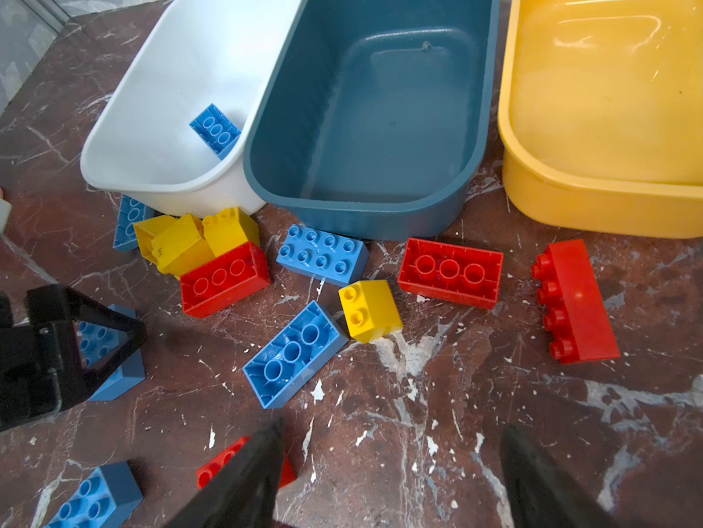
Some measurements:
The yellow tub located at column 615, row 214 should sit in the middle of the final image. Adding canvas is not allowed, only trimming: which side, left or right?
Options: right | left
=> left
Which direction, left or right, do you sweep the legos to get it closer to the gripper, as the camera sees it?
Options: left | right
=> right
